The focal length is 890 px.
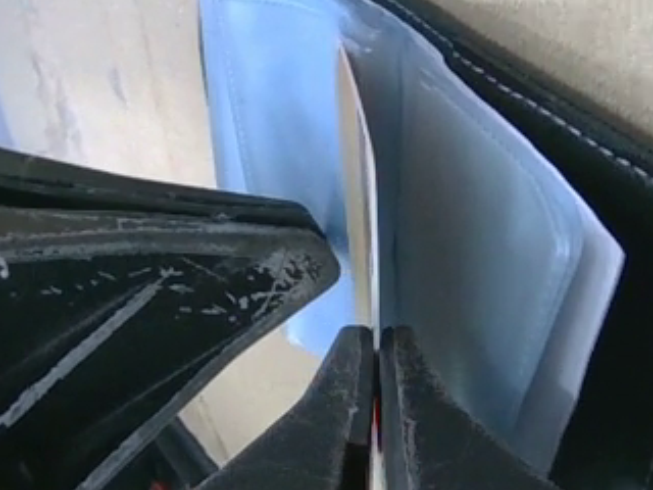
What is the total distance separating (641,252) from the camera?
112 mm

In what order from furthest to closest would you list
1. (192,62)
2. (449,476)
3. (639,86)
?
(192,62) → (639,86) → (449,476)

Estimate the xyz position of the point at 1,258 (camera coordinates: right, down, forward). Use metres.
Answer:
(-0.054, 0.002, 0.153)

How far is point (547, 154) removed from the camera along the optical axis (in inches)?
4.86

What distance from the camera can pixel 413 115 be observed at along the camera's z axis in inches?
6.04

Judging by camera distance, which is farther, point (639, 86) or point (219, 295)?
point (219, 295)

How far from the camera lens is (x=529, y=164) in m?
0.126

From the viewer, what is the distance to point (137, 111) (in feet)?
1.089

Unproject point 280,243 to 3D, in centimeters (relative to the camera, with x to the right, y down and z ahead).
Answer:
(-0.9, 0.0, 17.5)

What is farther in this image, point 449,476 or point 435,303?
point 435,303

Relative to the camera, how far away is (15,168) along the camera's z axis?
17.8 cm

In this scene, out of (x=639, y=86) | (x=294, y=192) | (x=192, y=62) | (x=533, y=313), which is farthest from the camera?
(x=192, y=62)

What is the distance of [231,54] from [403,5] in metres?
0.067

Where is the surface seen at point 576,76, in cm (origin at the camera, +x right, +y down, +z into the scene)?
(3.5, -2.4, 12.3)

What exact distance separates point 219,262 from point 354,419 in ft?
0.250

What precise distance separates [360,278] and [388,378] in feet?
0.194

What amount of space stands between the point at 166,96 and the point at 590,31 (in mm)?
200

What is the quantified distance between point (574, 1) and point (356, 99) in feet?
0.168

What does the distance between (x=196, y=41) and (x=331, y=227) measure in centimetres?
9.4

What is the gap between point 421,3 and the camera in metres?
0.148

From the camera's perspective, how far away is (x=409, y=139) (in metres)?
0.157

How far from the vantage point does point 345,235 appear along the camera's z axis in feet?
0.599

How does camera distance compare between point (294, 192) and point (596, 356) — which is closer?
point (596, 356)
